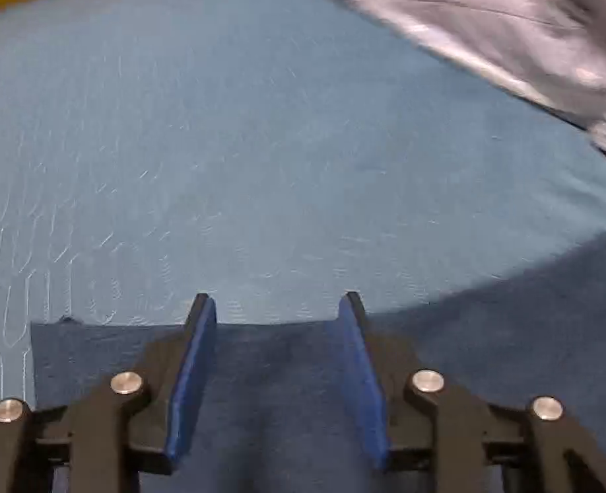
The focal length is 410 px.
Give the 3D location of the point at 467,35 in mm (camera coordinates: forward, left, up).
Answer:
(474, -231, 283)

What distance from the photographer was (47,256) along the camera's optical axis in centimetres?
25.5

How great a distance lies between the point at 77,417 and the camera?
0.214ft

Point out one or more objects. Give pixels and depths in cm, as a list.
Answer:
- pants [511,353]: 17.6 cm

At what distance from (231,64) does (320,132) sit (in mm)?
193

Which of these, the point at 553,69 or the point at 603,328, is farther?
the point at 553,69

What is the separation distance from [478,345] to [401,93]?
33.1 cm

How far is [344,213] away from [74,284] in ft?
0.641

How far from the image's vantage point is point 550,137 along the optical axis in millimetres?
385

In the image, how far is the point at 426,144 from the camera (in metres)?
0.359

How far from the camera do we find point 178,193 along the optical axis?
0.996ft

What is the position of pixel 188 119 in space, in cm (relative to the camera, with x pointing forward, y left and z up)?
(37.8, 11.3, 12.5)

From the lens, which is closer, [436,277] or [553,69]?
[436,277]

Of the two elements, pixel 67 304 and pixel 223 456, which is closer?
pixel 223 456

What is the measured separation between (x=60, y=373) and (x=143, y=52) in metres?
0.505

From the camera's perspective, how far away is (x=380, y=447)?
71mm

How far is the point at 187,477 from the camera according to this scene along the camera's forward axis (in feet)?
0.460

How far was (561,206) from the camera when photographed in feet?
1.011
